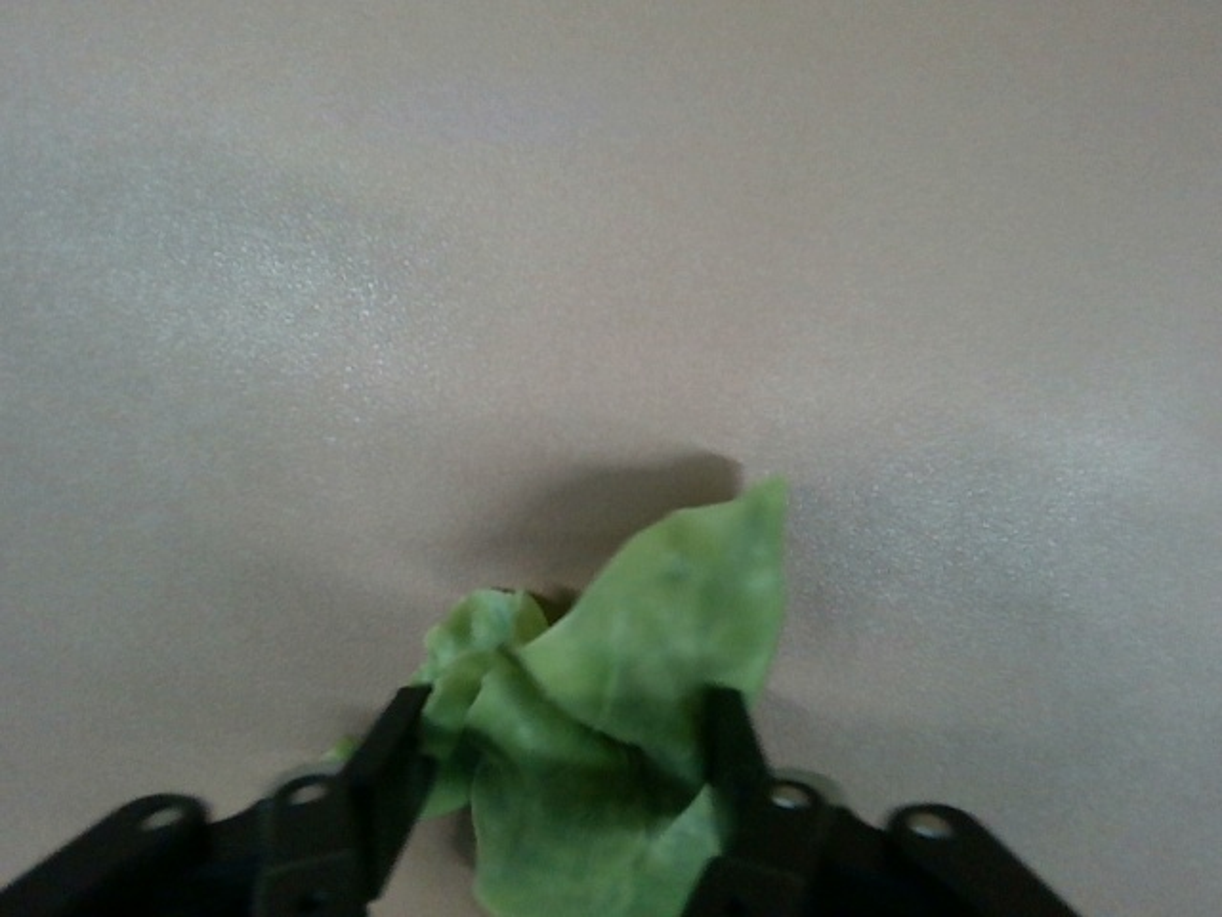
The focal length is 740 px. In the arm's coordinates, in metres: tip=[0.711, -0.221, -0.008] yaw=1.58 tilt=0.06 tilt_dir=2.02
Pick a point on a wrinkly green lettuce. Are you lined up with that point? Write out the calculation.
Wrinkly green lettuce: pixel (562, 726)
Spot straight below the gripper: (570, 746)
Gap right in the image: about -0.001 m
Gap up in the image: about 0.017 m
Image right, in the arm's axes = (cos(yaw), sin(yaw)) = (cos(1.58), sin(1.58)) = (-0.009, 1.000)
Image up, in the arm's axes = (-sin(yaw), cos(yaw)) = (-1.000, -0.009)
Move = gap right * image right + gap up * image up = -0.001 * (-0.009, 1.000) + 0.017 * (-1.000, -0.009) = (-0.017, -0.001) m
Goal = tip + move = (0.711, -0.221) + (-0.017, -0.001) = (0.694, -0.222) m
Distance to move = sqrt((-0.017)^2 + (-0.001)^2) = 0.017 m
Lined up (within 0.02 m)? 0.017 < 0.02, so yes
